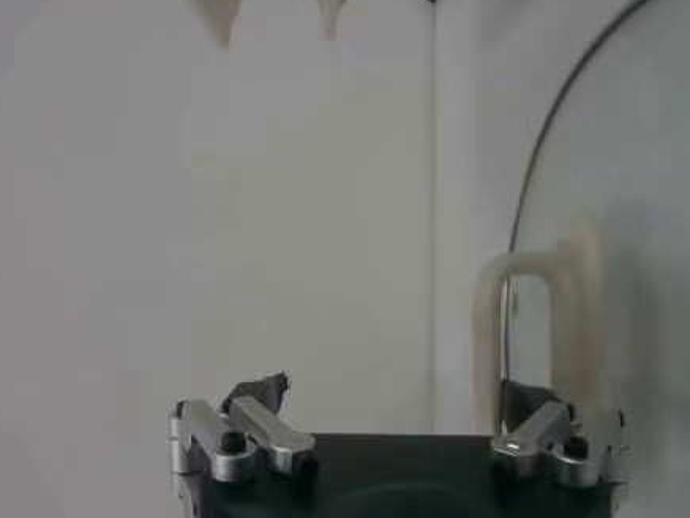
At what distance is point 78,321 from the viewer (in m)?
0.573

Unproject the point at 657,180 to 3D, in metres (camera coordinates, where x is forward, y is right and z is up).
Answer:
(0.200, 0.125, 0.031)

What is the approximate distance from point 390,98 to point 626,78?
38.3 centimetres

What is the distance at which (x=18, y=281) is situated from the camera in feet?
1.876

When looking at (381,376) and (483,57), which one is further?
(381,376)

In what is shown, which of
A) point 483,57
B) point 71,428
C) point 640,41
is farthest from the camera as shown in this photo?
point 71,428

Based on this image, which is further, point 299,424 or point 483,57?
point 299,424

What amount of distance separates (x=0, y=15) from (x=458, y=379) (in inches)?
24.22

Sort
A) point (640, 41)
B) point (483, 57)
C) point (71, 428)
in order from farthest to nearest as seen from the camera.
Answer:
point (71, 428) > point (483, 57) > point (640, 41)

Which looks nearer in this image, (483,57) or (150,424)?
(483,57)

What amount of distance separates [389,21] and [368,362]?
15.11 inches

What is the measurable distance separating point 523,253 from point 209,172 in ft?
1.221

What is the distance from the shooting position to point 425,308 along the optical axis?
0.580 m

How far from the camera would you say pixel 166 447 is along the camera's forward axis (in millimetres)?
575

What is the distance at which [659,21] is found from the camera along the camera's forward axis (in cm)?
19.7

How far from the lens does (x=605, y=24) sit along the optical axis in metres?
0.233

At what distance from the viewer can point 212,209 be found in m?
0.577

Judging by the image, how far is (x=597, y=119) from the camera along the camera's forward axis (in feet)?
0.796

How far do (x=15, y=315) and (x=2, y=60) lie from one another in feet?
0.898

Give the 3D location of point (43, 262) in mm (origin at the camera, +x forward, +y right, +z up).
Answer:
(572, -324, -4)

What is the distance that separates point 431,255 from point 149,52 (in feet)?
1.254

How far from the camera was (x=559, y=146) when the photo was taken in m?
0.281

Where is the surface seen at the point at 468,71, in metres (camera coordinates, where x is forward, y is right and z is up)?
(0.442, 0.107, 0.161)
